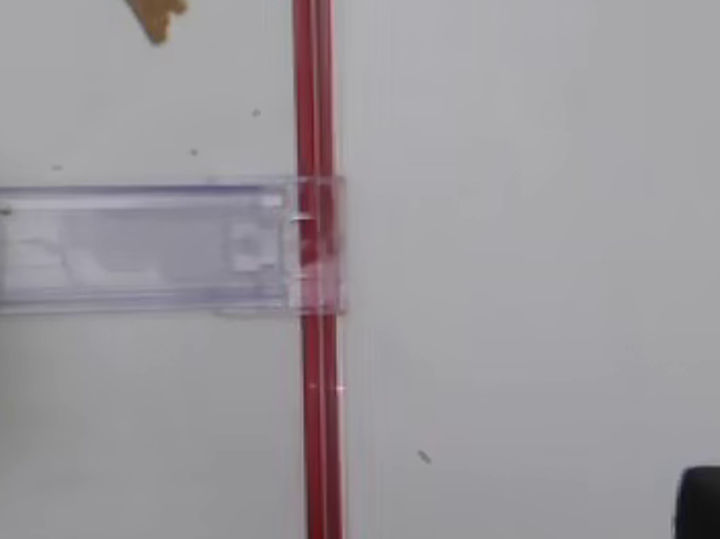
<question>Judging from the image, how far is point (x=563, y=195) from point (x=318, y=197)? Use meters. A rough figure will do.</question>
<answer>I get 0.07 m.</answer>
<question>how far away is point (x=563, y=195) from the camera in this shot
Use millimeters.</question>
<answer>Roughly 282 mm from the viewpoint.</answer>
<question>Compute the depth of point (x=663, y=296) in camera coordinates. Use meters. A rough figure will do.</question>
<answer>Roughly 0.29 m from the viewpoint.</answer>
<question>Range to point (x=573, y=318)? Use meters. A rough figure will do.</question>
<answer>Looks like 0.29 m.</answer>
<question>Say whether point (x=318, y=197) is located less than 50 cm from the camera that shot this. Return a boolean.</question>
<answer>true</answer>
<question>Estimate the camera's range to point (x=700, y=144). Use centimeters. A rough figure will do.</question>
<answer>Looks like 29 cm.</answer>
